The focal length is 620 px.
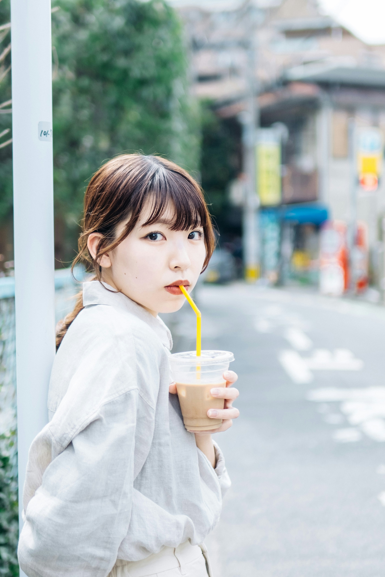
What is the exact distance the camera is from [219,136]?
2845cm

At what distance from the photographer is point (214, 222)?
7.44 feet

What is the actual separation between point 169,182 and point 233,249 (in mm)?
27288

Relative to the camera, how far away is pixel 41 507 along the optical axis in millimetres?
1077

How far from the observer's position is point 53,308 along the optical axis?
4.71 ft

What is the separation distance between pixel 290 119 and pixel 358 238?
32.2 feet

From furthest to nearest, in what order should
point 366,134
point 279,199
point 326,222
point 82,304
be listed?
point 279,199
point 326,222
point 366,134
point 82,304

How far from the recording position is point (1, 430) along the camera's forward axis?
2812 mm

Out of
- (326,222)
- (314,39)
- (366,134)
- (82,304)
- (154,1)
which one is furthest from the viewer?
(314,39)

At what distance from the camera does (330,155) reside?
24400mm

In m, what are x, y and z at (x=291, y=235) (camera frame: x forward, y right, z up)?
(25.69, 4.13, 2.23)

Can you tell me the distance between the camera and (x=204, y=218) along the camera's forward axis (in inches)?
53.3

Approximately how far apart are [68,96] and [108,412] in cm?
835

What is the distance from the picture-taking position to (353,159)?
18871mm

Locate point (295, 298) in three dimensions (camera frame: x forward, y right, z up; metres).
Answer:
(17.53, 2.92, -0.28)

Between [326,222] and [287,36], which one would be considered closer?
[326,222]

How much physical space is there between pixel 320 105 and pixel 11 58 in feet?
79.6

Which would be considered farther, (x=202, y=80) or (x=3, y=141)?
(x=202, y=80)

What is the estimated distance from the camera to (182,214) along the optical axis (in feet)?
4.23

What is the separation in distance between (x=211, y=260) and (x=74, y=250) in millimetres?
18130

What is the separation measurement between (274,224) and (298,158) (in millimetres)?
2991

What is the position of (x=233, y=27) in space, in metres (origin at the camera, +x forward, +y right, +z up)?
(23.41, 1.59, 10.03)
